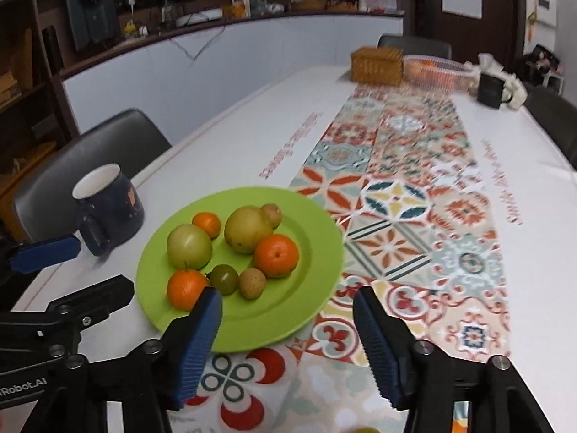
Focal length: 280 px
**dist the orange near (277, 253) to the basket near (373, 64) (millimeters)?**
744 mm.

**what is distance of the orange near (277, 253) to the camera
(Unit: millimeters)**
254 mm.

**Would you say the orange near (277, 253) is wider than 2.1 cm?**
Yes.

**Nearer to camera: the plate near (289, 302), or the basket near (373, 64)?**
The plate.

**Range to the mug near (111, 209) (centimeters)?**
30.5 cm.

